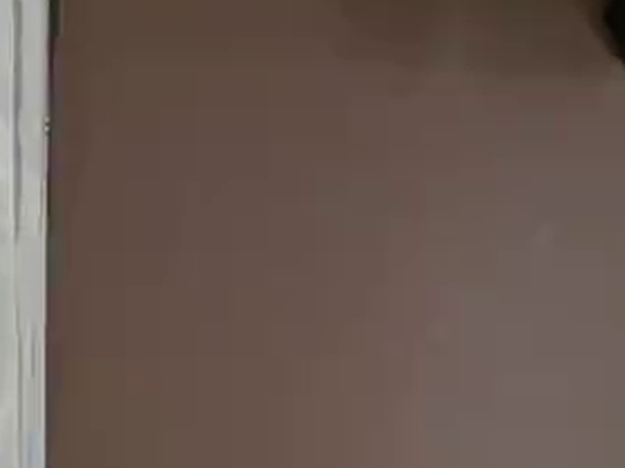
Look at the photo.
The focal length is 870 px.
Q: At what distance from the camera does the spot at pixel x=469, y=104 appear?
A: 22.5 inches
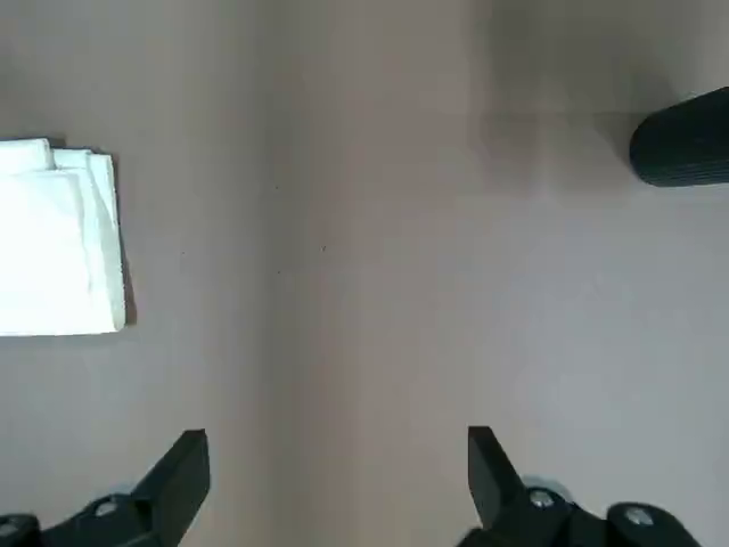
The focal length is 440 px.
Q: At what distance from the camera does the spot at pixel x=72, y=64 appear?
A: 21.8 inches
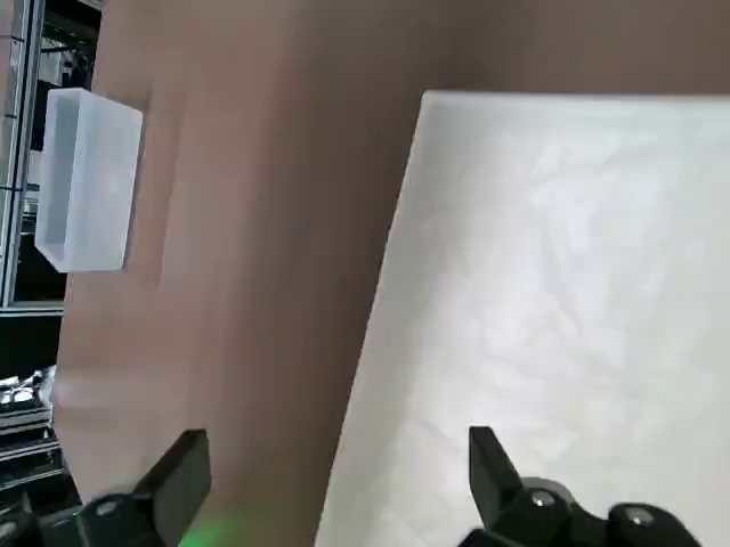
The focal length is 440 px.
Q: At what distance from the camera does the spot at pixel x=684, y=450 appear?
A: 9.6 inches
